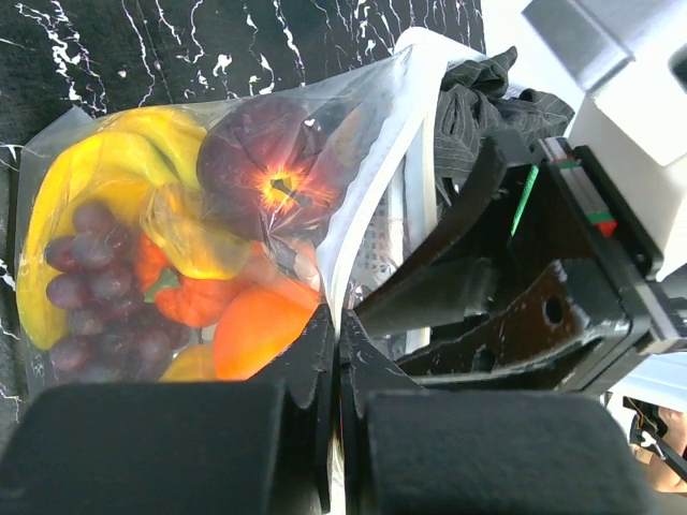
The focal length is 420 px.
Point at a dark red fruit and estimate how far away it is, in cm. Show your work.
Position in the image: (68, 292)
Endpoints: (68, 274), (68, 308)
Size in the image = 308 − 274 = 34 px
Physical size ≈ 1.7 cm
Depth = focal length × physical size / size in the image = 420 × 1.7 / 34 = 21.0 cm
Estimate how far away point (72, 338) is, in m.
0.21
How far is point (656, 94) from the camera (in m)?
0.09
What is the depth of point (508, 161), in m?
0.14
